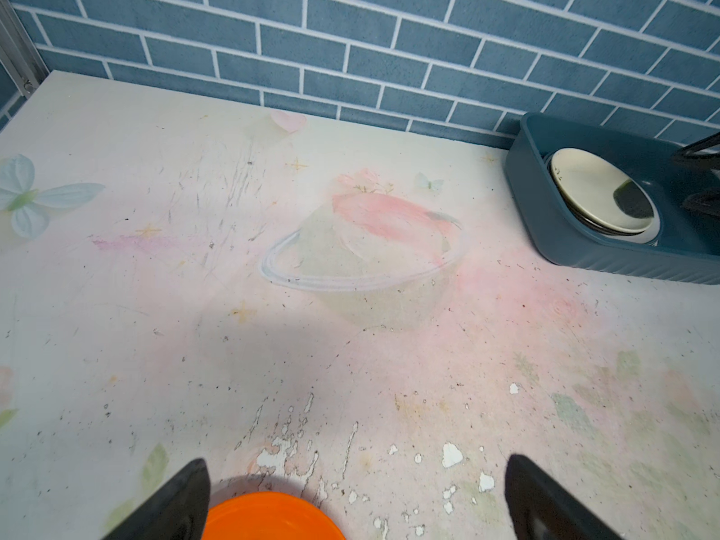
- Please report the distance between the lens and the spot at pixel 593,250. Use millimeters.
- 374 mm
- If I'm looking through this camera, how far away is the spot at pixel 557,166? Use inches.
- 17.6 in
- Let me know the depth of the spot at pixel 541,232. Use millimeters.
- 415 mm
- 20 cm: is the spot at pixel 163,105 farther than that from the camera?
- yes
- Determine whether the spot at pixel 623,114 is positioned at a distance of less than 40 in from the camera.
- yes
